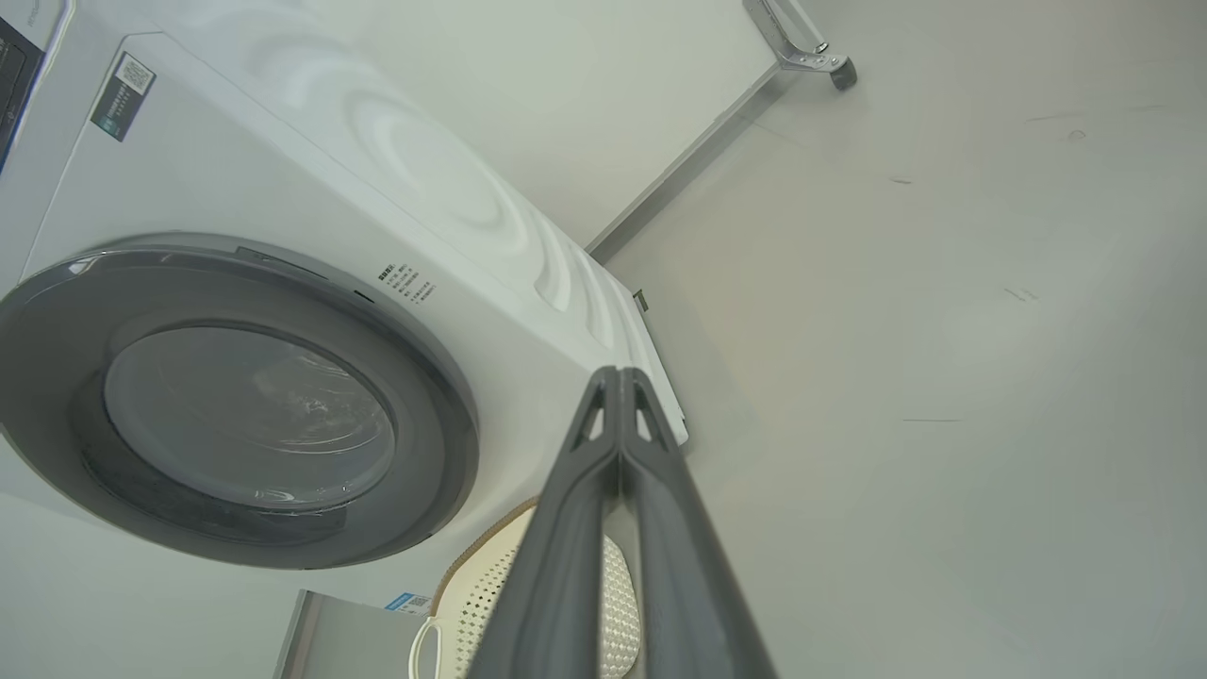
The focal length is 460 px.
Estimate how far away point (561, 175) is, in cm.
101.8
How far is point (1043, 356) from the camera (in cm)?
42.0
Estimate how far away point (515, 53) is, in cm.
88.2
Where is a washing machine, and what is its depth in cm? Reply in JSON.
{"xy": [312, 326], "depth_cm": 41.5}
